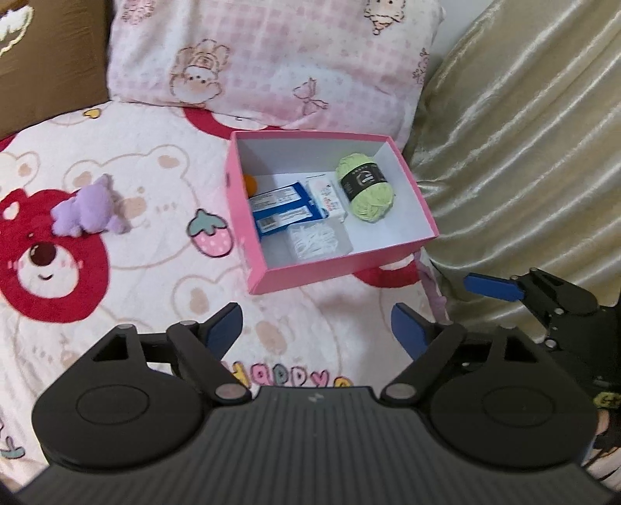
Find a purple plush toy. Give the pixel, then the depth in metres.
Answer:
[87,212], 0.310 metres

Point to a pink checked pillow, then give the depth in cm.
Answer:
(272,66), 44.6 cm

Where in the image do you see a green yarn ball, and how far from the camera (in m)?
(368,192), 0.469 m

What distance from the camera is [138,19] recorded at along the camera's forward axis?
0.999ft

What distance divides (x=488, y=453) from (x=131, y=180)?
0.490 m

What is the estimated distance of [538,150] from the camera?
20.00 inches

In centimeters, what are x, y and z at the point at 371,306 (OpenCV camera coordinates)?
(9.3, 10.8, 45.5)

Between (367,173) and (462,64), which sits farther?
(462,64)

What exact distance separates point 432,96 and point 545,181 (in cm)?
44.8

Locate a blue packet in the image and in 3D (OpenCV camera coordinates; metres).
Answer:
[285,214], at (-0.042, -0.038, 0.441)

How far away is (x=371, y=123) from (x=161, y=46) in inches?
16.78

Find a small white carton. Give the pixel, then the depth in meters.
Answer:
(326, 198), 0.486 meters

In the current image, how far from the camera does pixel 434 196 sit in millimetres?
841

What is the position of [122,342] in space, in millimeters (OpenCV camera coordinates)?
(-65, 35, 78)

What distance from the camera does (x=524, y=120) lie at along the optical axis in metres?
0.557

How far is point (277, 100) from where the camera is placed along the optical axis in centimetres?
48.6

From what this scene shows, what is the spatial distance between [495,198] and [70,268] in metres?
0.885

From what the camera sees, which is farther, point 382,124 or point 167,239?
point 382,124

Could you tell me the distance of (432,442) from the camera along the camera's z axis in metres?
0.043

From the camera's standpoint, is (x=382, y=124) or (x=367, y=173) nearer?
(x=367, y=173)

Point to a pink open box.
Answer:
(295, 278)

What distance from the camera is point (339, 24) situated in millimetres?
403

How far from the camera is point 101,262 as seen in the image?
1.057ft
